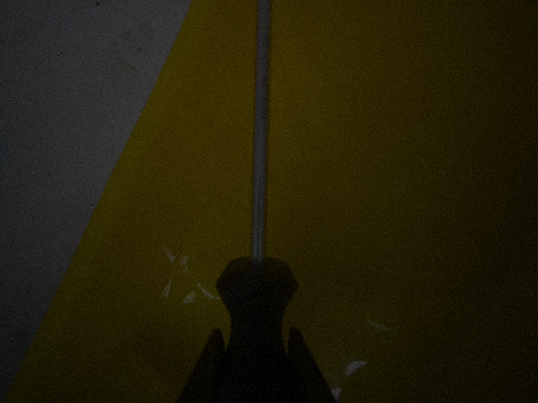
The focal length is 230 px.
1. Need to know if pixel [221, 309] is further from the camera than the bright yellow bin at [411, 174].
yes
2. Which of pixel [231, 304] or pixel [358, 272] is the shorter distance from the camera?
pixel [231, 304]
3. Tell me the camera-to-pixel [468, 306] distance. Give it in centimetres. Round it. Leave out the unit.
12
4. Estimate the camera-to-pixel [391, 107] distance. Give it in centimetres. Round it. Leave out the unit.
12
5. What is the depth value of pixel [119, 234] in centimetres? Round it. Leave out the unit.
10
